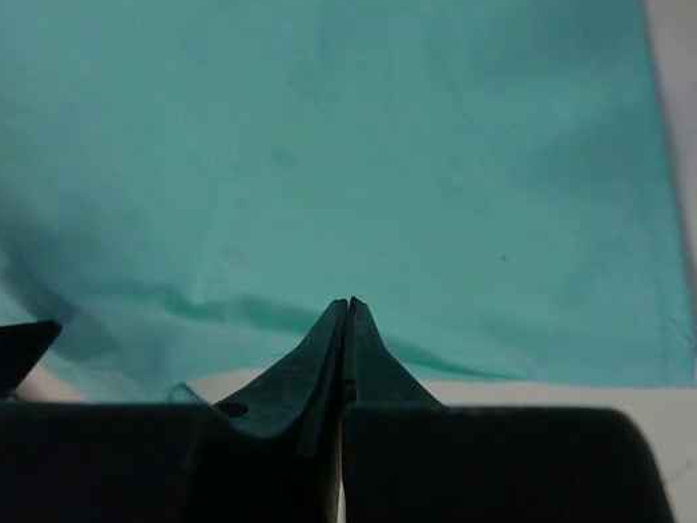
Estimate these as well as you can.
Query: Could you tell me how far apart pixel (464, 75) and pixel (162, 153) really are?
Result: Approximately 167 mm.
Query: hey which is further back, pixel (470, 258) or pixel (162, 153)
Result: Pixel (162, 153).
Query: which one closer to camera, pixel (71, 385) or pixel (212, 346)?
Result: Pixel (212, 346).
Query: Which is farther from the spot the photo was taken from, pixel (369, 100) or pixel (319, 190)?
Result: Pixel (319, 190).
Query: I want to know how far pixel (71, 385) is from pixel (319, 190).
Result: Approximately 426 mm.
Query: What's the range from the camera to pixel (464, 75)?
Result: Approximately 187 mm.
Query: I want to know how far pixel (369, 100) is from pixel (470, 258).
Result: Approximately 82 mm.
